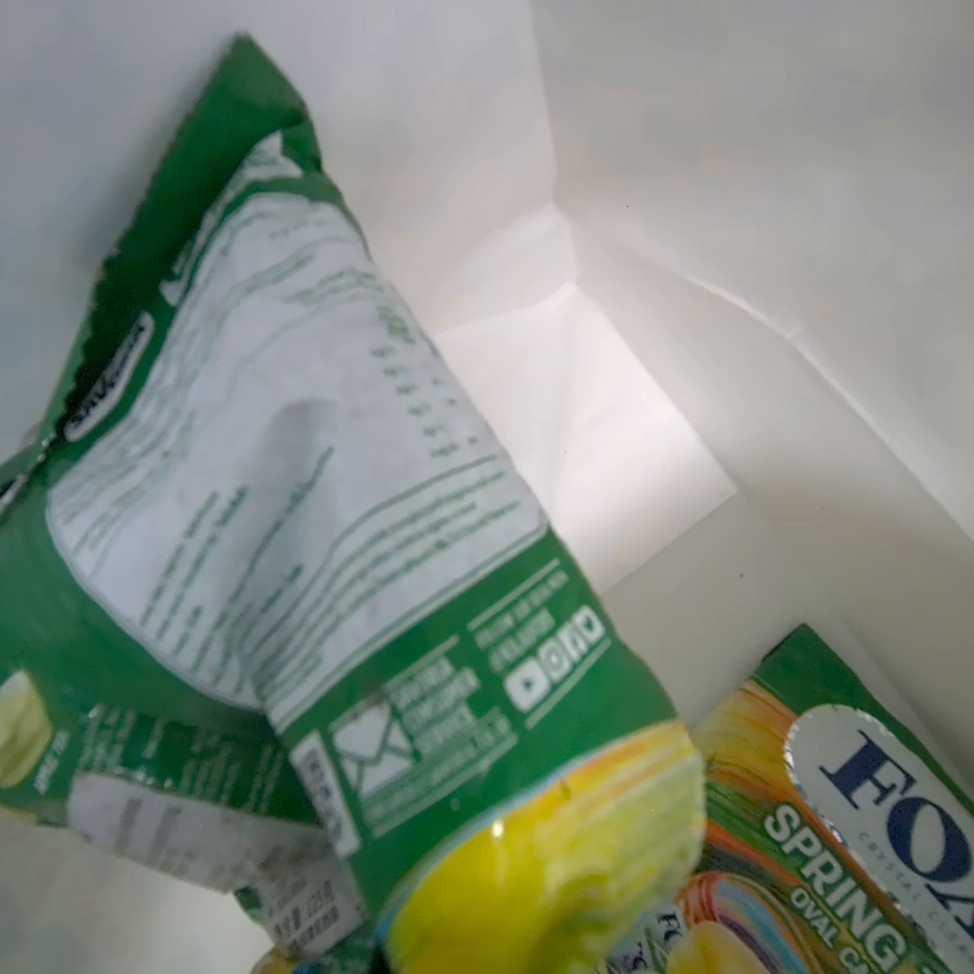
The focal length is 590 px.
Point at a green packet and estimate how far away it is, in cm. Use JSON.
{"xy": [330, 484], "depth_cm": 6.6}
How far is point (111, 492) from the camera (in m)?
0.074
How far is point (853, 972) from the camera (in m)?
0.166
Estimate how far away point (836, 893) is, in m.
0.172
